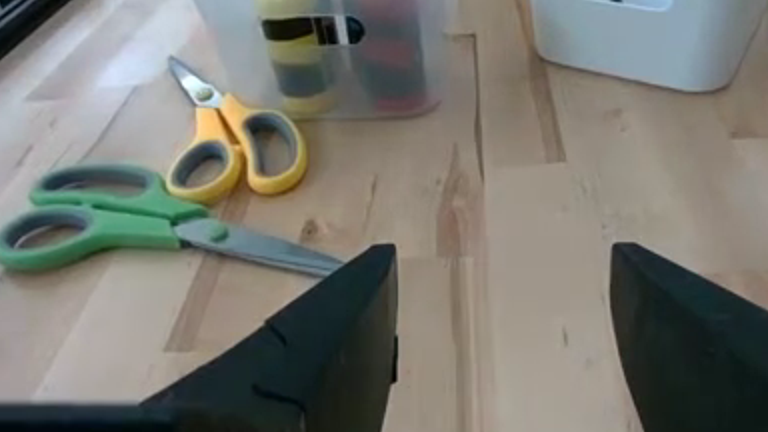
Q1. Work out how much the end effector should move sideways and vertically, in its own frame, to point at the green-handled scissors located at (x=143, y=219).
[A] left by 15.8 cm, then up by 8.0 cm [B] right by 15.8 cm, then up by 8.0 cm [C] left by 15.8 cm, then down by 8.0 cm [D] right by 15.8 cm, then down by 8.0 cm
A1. C

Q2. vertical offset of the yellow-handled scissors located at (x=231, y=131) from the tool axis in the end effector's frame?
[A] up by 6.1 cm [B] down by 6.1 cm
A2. B

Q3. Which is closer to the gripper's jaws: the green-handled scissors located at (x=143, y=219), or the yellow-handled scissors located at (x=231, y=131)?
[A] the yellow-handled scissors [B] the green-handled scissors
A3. B

